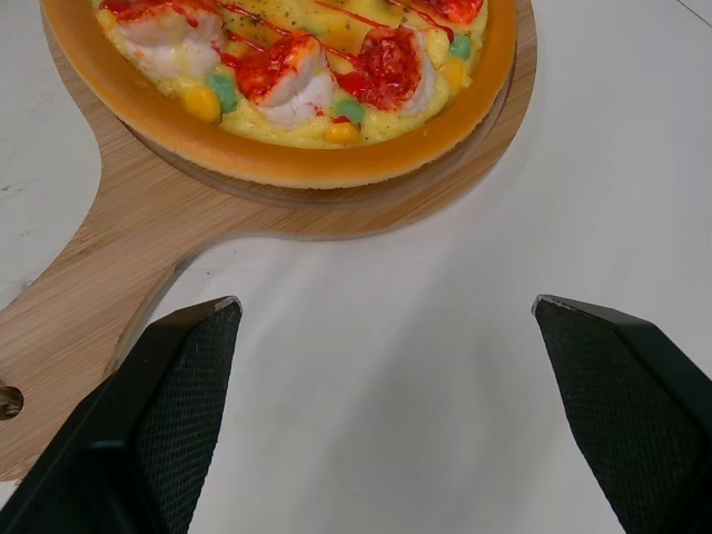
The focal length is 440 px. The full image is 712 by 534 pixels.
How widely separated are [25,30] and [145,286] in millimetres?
116

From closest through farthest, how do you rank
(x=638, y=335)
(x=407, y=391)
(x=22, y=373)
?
(x=638, y=335) < (x=22, y=373) < (x=407, y=391)

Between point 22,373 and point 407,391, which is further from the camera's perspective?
point 407,391

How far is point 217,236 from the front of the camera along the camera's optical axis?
155mm

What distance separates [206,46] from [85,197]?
0.239 ft

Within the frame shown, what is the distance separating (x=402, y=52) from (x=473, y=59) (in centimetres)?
3.8

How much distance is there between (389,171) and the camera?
0.478ft

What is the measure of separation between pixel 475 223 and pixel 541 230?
3.2 centimetres

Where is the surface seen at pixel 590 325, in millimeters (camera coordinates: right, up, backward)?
(43, -11, -80)

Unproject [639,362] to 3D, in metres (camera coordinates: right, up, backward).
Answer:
(0.044, -0.015, -0.067)

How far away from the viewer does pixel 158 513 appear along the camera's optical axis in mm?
61

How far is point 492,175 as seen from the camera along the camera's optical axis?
0.19 m

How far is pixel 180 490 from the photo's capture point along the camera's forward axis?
0.07 m

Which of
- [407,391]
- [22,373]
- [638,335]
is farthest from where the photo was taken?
[407,391]

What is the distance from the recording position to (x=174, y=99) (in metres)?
0.14

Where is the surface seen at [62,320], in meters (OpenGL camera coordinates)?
(-0.093, -0.017, -0.137)

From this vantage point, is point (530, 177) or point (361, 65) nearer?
point (361, 65)

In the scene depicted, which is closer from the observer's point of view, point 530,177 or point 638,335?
point 638,335

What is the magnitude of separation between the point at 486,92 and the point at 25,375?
0.607ft

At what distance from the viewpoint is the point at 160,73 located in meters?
0.14

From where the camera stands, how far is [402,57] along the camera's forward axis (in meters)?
0.15

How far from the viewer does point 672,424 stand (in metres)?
0.06

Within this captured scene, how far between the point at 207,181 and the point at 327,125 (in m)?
0.05
